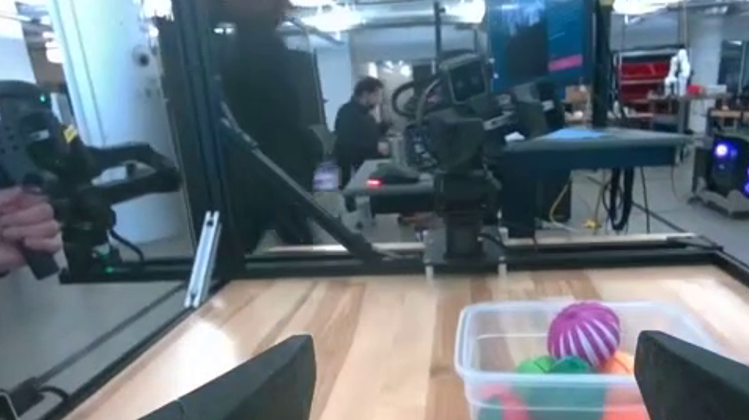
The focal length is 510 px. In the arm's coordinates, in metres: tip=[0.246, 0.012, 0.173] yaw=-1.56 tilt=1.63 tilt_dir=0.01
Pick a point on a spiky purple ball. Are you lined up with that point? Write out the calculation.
Spiky purple ball: at (586, 329)
Going straight down, the gripper lands: below the image
Offset right in the image ≈ 0.102 m
Offset up in the image ≈ 0.239 m
Image right, in the arm's axes = (cos(yaw), sin(yaw)) = (cos(-1.56), sin(-1.56)) = (0.011, -1.000)
Image up, in the arm's axes = (-sin(yaw), cos(yaw)) = (1.000, 0.011)
Move = offset right · image right + offset up · image up = 0.102 · (0.011, -1.000) + 0.239 · (1.000, 0.011) = (0.240, -0.099) m
New position = tip + move = (0.246, 0.012) + (0.240, -0.099) = (0.486, -0.087) m
Distance to move = √(0.240² + (-0.099)²) = 0.260 m
Lined up (within 0.02 m)? 0.260 ≥ 0.02, so no
